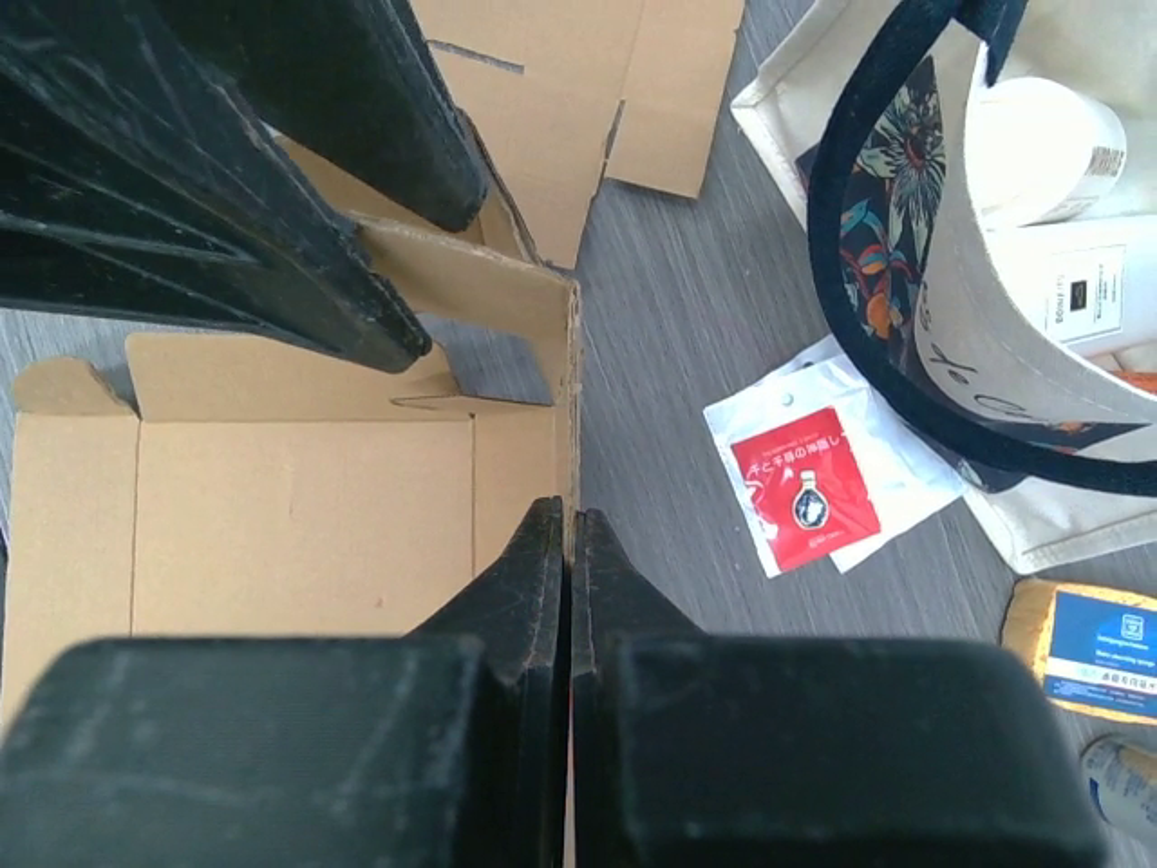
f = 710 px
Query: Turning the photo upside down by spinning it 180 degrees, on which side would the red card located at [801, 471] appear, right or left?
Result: left
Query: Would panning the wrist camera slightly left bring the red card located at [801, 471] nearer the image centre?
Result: no
